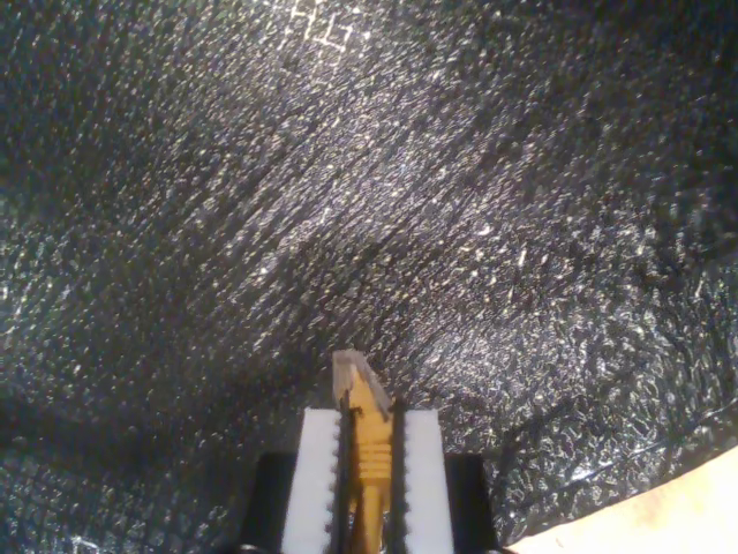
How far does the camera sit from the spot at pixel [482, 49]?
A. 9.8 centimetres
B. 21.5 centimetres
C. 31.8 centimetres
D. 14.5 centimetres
C. 31.8 centimetres
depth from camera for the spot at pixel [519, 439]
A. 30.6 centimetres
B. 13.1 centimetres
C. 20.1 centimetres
A. 30.6 centimetres
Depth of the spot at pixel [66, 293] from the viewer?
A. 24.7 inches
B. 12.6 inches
B. 12.6 inches
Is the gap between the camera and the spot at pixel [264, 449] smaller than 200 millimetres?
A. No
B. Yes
A. No
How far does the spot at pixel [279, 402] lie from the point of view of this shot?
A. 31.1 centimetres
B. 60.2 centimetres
A. 31.1 centimetres
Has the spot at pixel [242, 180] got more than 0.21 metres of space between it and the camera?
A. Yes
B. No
A. Yes
